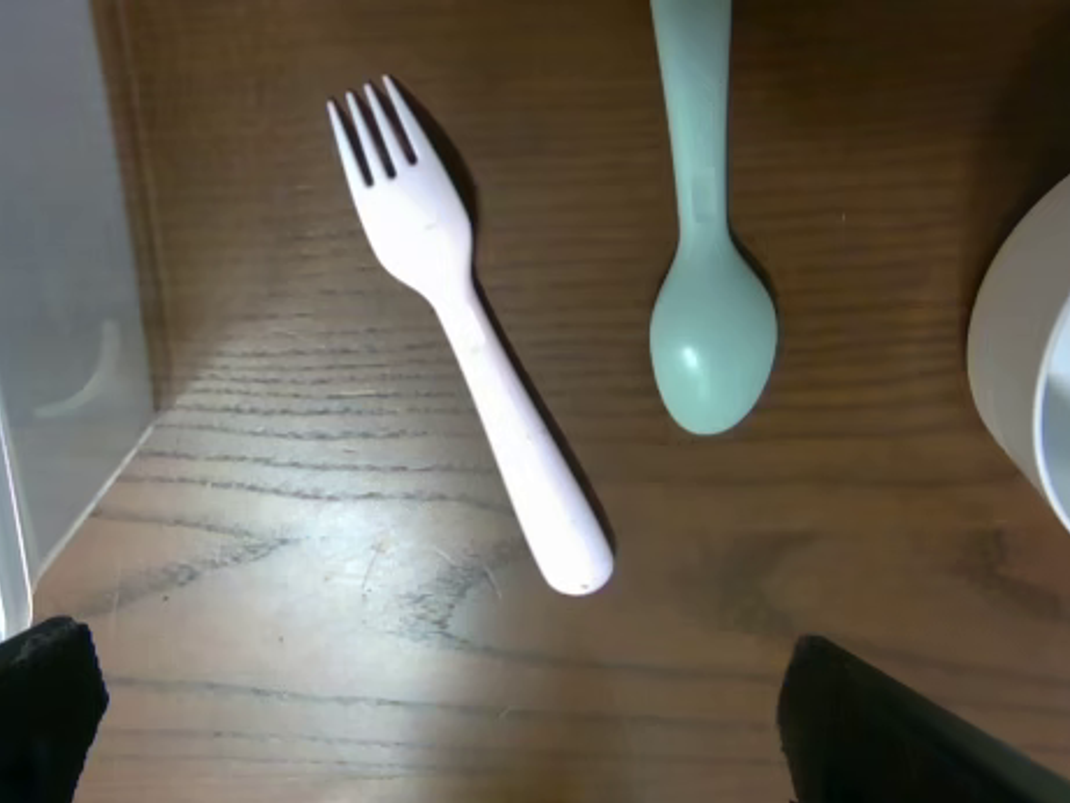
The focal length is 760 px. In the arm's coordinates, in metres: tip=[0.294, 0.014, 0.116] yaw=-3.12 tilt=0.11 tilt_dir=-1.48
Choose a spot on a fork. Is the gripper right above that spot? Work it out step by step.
Fork: pixel (414, 216)
Spot straight below the gripper: (435, 394)
Offset right in the image ≈ -0.006 m
Offset up in the image ≈ 0.050 m
Image right, in the arm's axes = (cos(yaw), sin(yaw)) = (cos(-3.12), sin(-3.12)) = (-1.000, -0.022)
Image up, in the arm's axes = (-sin(yaw), cos(yaw)) = (0.022, -1.000)
Move = offset right * image right + offset up * image up = -0.006 * (-1.000, -0.022) + 0.050 * (0.022, -1.000) = (0.007, -0.050) m
Target = tip + move = (0.294, 0.014) + (0.007, -0.050) = (0.301, -0.036) m
Distance to move = sqrt(0.007^2 + (-0.050)^2) = 0.050 m
Lined up (within 0.02 m)? 0.050 >= 0.02, so no
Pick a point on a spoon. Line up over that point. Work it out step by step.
Spoon: pixel (711, 333)
Spot straight below the gripper: (435, 394)
Offset right in the image ≈ 0.072 m
Offset up in the image ≈ 0.020 m
Image right, in the arm's axes = (cos(yaw), sin(yaw)) = (cos(-3.12), sin(-3.12)) = (-1.000, -0.022)
Image up, in the arm's axes = (-sin(yaw), cos(yaw)) = (0.022, -1.000)
Move = offset right * image right + offset up * image up = 0.072 * (-1.000, -0.022) + 0.020 * (0.022, -1.000) = (-0.072, -0.022) m
Target = tip + move = (0.294, 0.014) + (-0.072, -0.022) = (0.222, -0.008) m
Distance to move = sqrt((-0.072)^2 + (-0.022)^2) = 0.075 m
Already lined up (within 0.02 m)? 0.075 >= 0.02, so no
